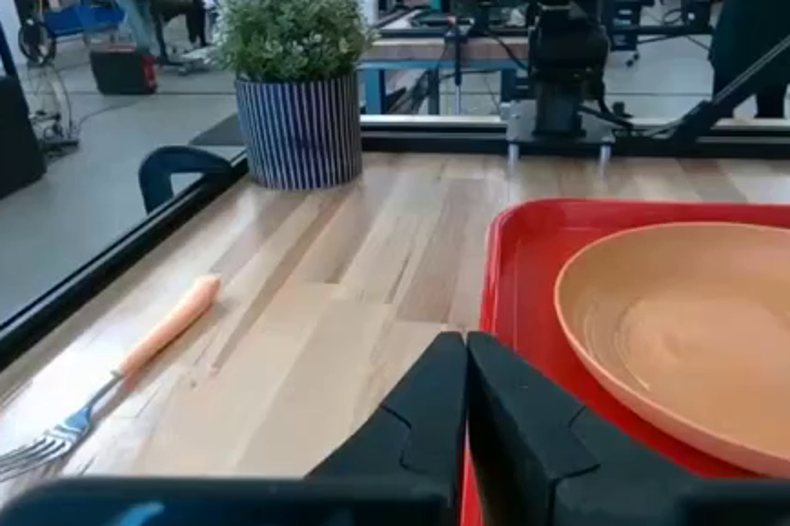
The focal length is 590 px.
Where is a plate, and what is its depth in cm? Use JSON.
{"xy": [778, 341], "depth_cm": 37.0}
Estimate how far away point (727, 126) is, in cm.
72.7
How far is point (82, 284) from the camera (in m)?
0.456
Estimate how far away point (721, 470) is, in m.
0.281
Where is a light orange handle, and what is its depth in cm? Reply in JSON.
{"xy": [195, 304], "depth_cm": 43.0}
